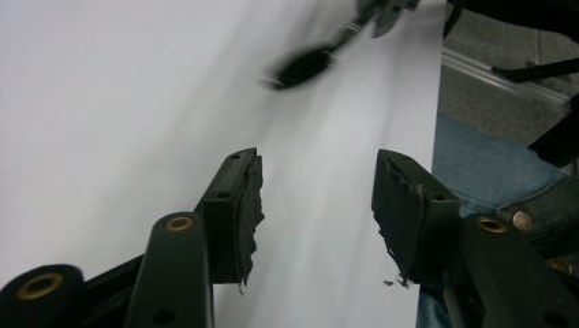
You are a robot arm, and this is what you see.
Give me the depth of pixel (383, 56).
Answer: 27 cm
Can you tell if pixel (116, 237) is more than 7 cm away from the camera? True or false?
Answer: true
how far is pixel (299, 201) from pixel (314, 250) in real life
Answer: 3 cm
